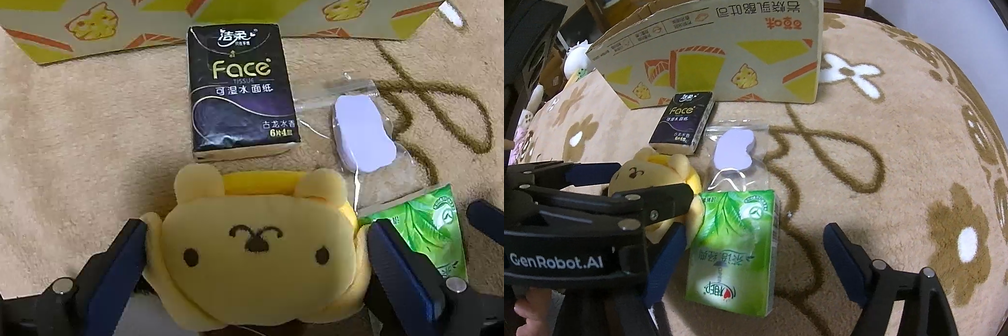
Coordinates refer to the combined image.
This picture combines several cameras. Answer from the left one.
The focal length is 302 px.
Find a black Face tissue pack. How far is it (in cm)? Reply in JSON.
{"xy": [241, 93], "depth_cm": 13.1}
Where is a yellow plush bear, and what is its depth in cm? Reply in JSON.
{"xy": [257, 256], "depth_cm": 9.4}
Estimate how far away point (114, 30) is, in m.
0.128
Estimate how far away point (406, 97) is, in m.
0.168
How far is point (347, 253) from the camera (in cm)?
9.8
